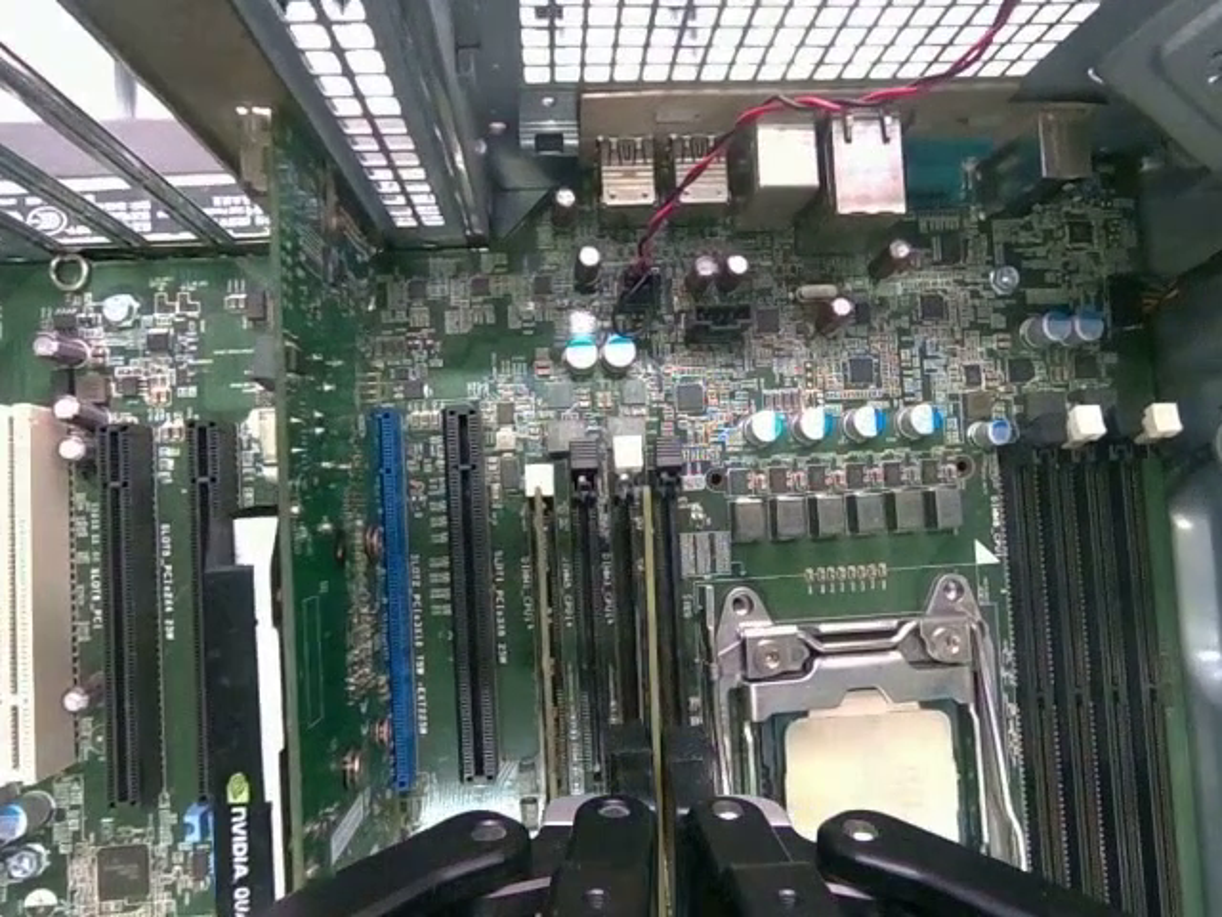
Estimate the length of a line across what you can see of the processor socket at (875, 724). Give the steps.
Actual size ≈ 7.3 cm
Edge pixels: (717, 732), (1001, 719)
Apparent size = sqrt((1001 - 717)^2 + (732 - 719)^2) = 284 px
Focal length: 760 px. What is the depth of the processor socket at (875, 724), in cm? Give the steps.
Depth = focal length * actual size / apparent size = 760 * 7.3 / 284 = 19.5 cm
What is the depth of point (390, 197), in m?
0.163
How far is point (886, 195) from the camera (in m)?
0.171
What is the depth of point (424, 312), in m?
0.192
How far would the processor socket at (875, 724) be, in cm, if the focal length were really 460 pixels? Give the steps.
Depth = focal length * actual size / apparent size = 460 * 7.3 / 284 = 11.8 cm
